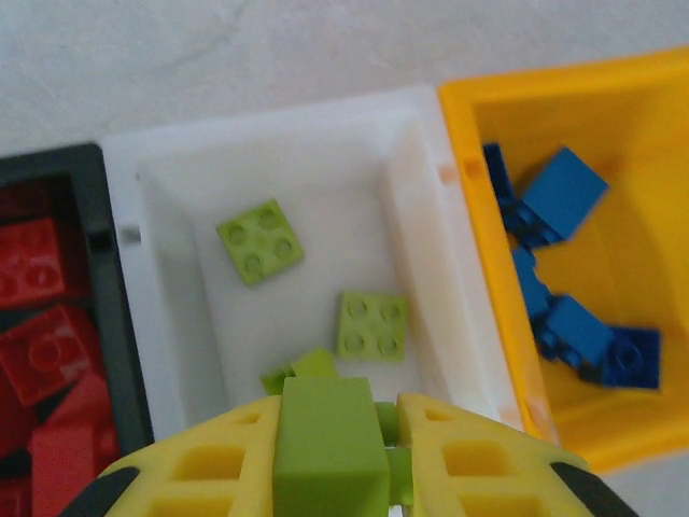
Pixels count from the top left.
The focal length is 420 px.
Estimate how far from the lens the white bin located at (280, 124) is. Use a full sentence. The estimated depth of the white bin located at (280, 124) from the camera is 14.8 centimeters.
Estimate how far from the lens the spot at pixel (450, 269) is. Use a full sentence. The estimated depth of the spot at pixel (450, 269) from the camera is 15.5 centimeters.
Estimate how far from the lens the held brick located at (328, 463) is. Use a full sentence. The estimated depth of the held brick located at (328, 463) from the camera is 6.4 centimeters.
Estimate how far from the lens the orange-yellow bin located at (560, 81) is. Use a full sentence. The estimated depth of the orange-yellow bin located at (560, 81) from the camera is 16.4 centimeters.
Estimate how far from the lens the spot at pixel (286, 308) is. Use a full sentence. The estimated depth of the spot at pixel (286, 308) from the camera is 21.7 centimeters.
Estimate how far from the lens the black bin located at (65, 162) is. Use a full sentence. The estimated depth of the black bin located at (65, 162) from the camera is 13.8 centimeters.
